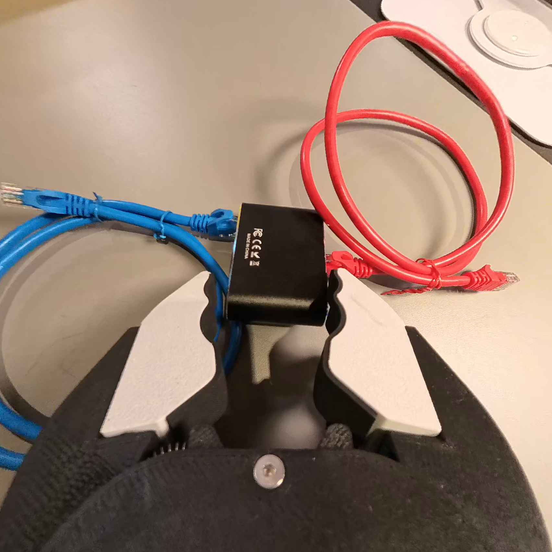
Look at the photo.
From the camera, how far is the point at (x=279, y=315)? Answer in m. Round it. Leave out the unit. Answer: 0.13
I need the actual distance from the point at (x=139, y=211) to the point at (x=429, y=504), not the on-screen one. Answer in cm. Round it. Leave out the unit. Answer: 18
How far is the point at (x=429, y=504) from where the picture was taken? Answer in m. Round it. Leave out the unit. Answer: 0.04
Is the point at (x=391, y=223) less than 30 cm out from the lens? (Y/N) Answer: Y
